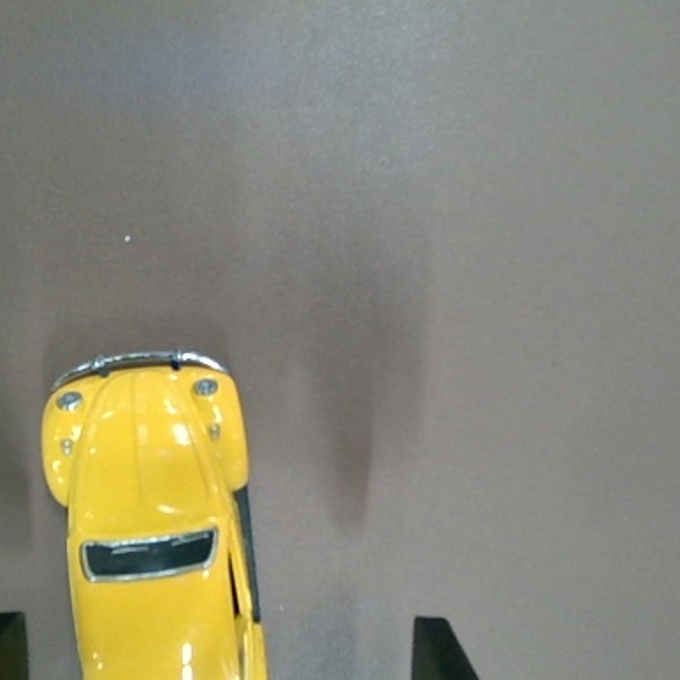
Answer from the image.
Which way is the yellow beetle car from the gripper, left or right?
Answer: left
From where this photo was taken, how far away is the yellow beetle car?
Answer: 5.6 inches
